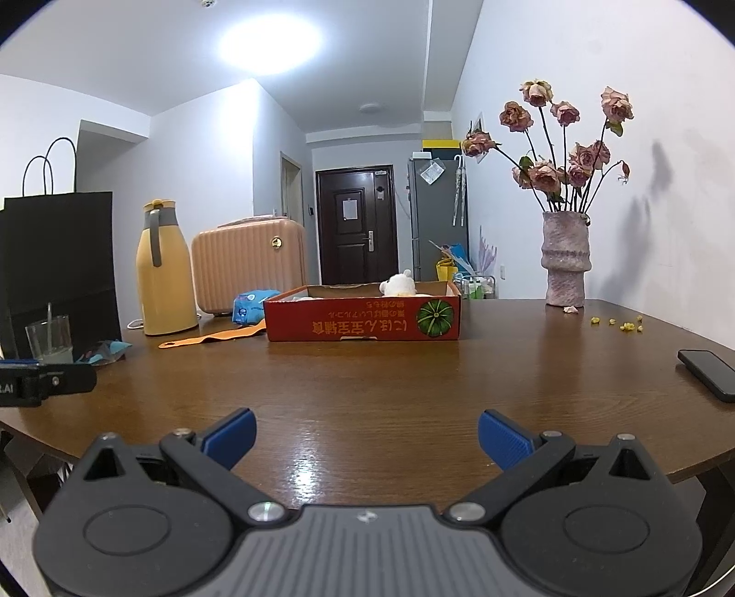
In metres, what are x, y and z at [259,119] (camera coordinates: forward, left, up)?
(2.795, 1.087, 2.102)

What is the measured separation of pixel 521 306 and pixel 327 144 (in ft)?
15.684

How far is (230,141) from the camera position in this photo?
8.850 ft

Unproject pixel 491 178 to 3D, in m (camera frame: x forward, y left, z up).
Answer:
(2.109, -0.856, 1.069)

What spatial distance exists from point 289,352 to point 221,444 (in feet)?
1.382

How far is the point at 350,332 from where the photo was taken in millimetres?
550

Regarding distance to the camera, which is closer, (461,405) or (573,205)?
(461,405)

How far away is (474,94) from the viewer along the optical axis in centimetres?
213.9

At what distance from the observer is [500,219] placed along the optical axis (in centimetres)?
202.3

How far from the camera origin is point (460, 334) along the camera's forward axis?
22.27 inches

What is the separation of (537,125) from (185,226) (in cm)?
309.6

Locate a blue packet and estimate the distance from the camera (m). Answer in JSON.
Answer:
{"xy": [251, 304], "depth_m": 0.731}

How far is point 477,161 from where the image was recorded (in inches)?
96.54

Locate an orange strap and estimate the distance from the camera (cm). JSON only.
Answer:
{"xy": [216, 336], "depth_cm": 61.9}

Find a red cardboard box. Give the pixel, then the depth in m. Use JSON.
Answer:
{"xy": [363, 317], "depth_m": 0.539}

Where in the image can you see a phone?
(708, 374)

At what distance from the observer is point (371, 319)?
0.538 m

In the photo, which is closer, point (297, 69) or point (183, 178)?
point (297, 69)

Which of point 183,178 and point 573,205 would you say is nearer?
point 573,205

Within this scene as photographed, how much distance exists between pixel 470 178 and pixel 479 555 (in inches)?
127.31

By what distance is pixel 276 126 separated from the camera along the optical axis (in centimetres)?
327.4

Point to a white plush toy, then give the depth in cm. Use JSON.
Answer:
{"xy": [398, 285], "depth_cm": 59.1}
